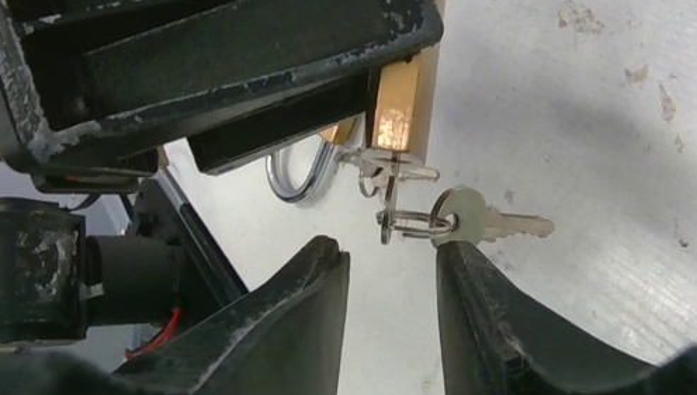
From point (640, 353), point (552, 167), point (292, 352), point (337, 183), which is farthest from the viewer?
point (337, 183)

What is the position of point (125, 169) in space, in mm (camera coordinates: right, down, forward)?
(-52, -7, 149)

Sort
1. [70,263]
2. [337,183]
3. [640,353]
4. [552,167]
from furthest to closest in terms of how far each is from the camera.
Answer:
1. [70,263]
2. [337,183]
3. [552,167]
4. [640,353]

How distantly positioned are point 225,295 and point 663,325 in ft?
0.95

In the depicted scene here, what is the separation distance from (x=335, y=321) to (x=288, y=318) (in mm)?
30

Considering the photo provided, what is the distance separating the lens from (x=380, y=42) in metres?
0.12

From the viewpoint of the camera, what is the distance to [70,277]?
39.1 centimetres

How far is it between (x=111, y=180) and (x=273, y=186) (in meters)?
0.21

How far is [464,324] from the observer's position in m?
0.09

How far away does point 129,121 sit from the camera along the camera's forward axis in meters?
0.12

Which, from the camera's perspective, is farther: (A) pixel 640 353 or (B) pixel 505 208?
(B) pixel 505 208

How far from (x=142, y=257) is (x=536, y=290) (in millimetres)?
296

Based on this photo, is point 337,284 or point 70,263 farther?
point 70,263

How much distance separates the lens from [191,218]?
18.48 inches

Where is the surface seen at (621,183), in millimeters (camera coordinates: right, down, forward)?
(96, -5, 207)

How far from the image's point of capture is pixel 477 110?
0.858 feet

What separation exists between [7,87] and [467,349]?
0.301 ft

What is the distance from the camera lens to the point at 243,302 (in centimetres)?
10.3

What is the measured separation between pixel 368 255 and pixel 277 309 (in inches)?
8.47

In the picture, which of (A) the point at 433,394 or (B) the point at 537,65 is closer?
(B) the point at 537,65

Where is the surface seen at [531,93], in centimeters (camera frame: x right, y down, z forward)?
(7.4, -4.2, 24.0)

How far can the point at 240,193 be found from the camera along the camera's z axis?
0.42m

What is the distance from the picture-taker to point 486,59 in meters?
0.26
